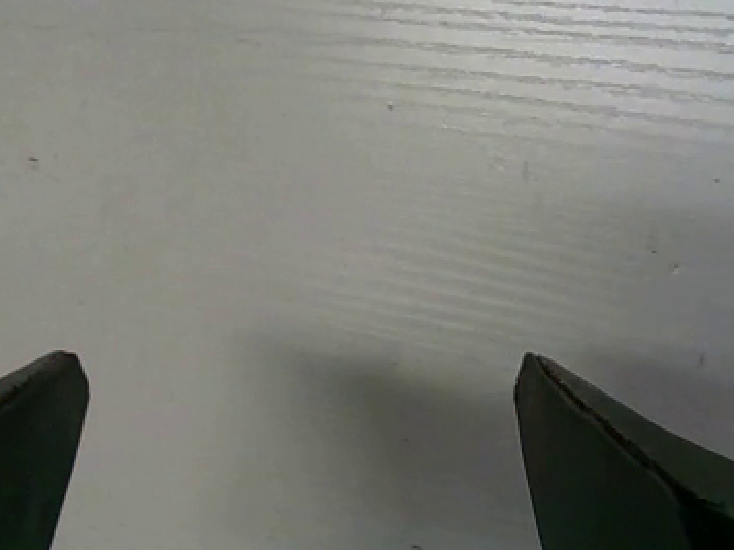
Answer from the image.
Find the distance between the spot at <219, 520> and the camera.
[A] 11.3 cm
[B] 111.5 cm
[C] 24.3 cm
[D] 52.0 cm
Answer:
C
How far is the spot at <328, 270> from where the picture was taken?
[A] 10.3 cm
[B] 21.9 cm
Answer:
B
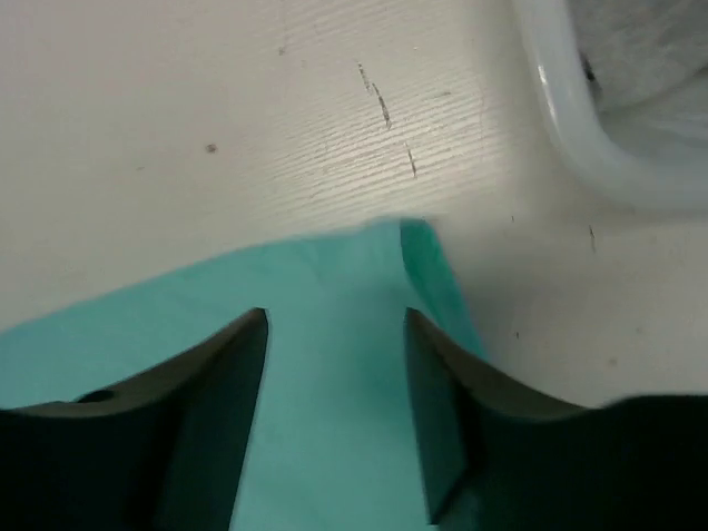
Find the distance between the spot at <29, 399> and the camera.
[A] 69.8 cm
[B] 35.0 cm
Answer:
B
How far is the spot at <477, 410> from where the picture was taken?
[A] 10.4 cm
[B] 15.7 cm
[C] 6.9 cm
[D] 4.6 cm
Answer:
C
